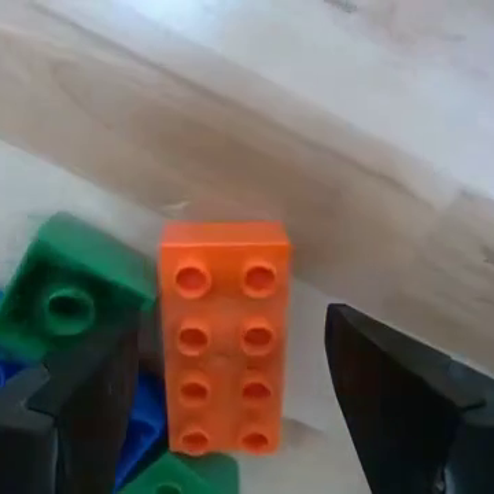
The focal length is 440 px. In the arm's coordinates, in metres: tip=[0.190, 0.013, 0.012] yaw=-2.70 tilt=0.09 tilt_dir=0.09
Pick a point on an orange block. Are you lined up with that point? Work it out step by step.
Orange block: pixel (225, 275)
Spot straight below the gripper: (228, 326)
Error right in the image ≈ -0.002 m
Error up in the image ≈ 0.013 m
Image right, in the arm's axes = (cos(yaw), sin(yaw)) = (cos(-2.70), sin(-2.70)) = (-0.904, -0.427)
Image up, in the arm's axes = (-sin(yaw), cos(yaw)) = (0.427, -0.904)
Move = error right × image right + error up × image up = -0.002 × (-0.904, -0.427) + 0.013 × (0.427, -0.904) = (0.007, -0.011) m
Goal = tip + move = (0.190, 0.013) + (0.007, -0.011) = (0.197, 0.002) m
Length of the move = √(0.007² + (-0.011)²) = 0.013 m
Lined up (within 0.02 m)? 0.013 < 0.02, so yes
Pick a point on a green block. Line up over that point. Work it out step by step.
Green block: pixel (179, 474)
Spot straight below the gripper: (228, 326)
Error right in the image ≈ -0.013 m
Error up in the image ≈ -0.053 m
Image right, in the arm's axes = (cos(yaw), sin(yaw)) = (cos(-2.70), sin(-2.70)) = (-0.904, -0.427)
Image up, in the arm's axes = (-sin(yaw), cos(yaw)) = (0.427, -0.904)
Move = error right × image right + error up × image up = -0.013 × (-0.904, -0.427) + (-0.053) × (0.427, -0.904) = (-0.011, 0.053) m
Goal = tip + move = (0.190, 0.013) + (-0.011, 0.053) = (0.179, 0.066) m
Length of the move = √((-0.011)² + 0.053²) = 0.054 m
Already lined up (within 0.02 m)? 0.054 ≥ 0.02, so no
